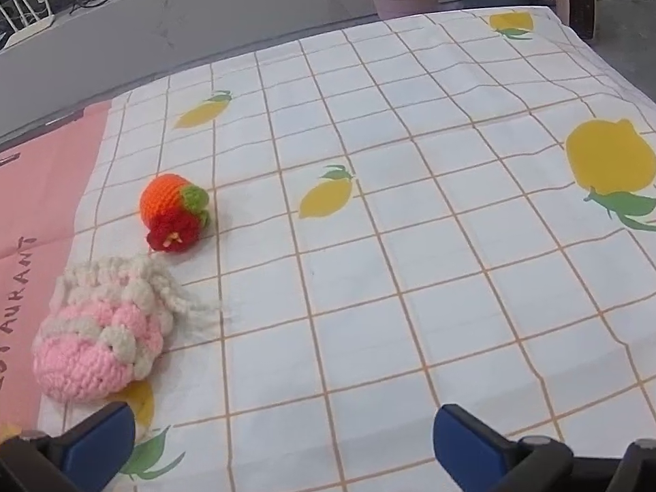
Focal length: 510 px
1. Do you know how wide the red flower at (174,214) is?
3.2 cm
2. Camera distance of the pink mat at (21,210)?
41.8 cm
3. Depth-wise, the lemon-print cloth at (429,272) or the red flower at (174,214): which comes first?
the lemon-print cloth
